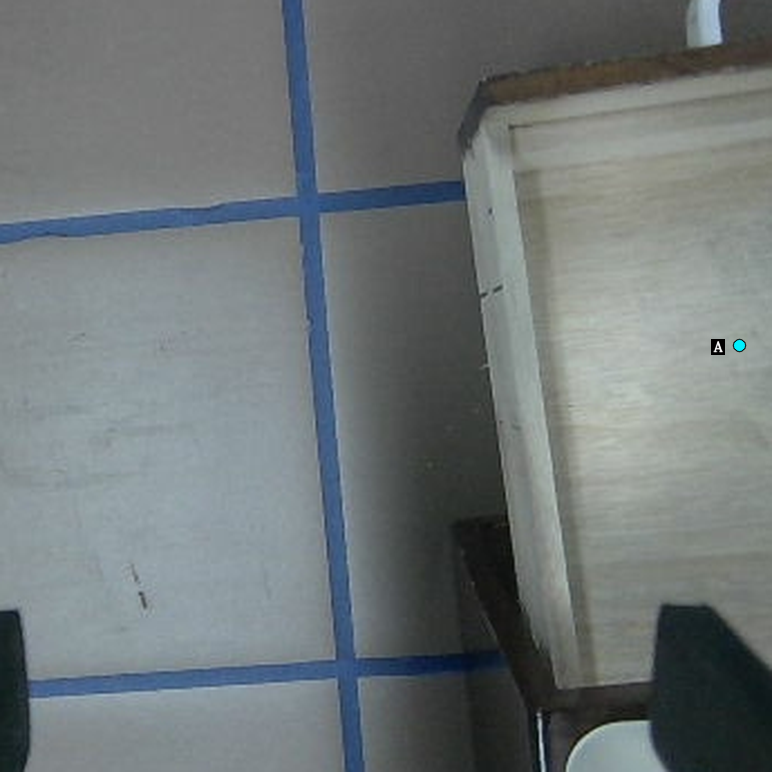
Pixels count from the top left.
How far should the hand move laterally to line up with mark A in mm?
160 mm to the right
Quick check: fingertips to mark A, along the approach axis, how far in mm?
approx. 238 mm
